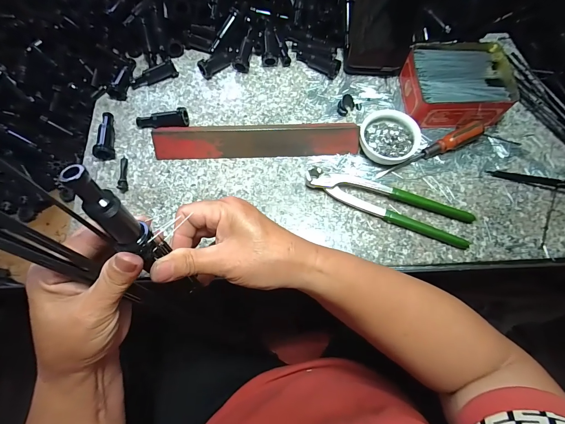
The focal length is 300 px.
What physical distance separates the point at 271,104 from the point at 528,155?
352 millimetres

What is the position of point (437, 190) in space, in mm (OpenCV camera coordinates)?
(195, -27, 372)

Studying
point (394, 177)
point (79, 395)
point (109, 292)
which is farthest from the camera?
point (394, 177)

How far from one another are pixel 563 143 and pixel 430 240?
24.9cm

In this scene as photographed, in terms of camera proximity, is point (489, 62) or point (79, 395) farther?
point (489, 62)

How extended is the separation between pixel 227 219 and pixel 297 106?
0.839ft

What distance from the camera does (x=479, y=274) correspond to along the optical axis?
0.751m

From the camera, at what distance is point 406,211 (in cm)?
36.2

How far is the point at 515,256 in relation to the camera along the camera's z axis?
1.125 feet

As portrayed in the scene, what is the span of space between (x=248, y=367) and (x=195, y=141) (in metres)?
0.363

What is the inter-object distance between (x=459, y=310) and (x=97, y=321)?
288 mm

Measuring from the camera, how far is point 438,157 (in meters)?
0.386

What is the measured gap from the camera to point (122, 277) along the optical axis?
7.65 inches

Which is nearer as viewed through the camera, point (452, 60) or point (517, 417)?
point (517, 417)

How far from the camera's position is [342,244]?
0.347m

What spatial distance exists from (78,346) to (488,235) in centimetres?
41.5

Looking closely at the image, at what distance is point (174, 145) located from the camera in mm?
379

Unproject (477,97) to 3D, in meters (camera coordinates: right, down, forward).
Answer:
(0.254, -0.149, 0.385)

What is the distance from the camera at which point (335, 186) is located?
361 mm

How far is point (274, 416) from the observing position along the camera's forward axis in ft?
0.961

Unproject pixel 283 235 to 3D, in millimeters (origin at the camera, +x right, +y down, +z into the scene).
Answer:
(1, 18, 231)

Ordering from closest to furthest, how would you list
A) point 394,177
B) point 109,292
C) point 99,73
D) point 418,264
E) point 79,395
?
point 109,292
point 79,395
point 418,264
point 394,177
point 99,73

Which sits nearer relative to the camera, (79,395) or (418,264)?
(79,395)
